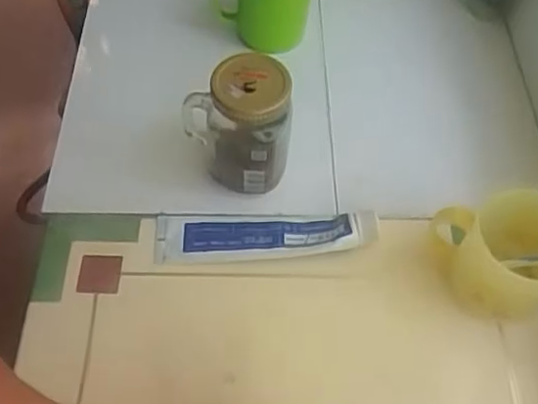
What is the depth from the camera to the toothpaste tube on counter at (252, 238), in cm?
61.8
